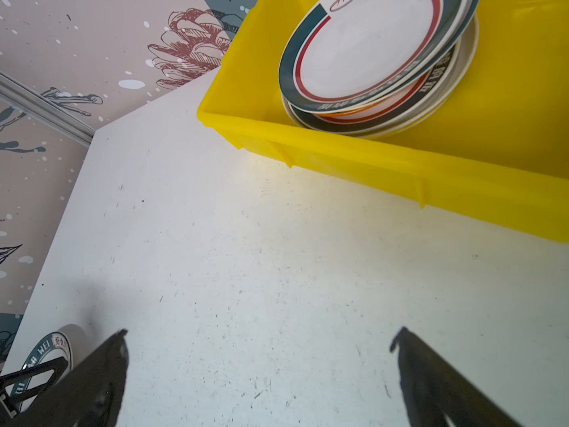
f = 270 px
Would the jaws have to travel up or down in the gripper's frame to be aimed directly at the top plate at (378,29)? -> It's up.
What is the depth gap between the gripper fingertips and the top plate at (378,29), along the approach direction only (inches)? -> Close to 9.9 inches.
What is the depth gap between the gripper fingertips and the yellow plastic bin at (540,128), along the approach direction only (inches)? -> Close to 6.2 inches.
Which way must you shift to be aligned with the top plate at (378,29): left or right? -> The top plate at (378,29)? right.
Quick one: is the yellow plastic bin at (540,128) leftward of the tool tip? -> no
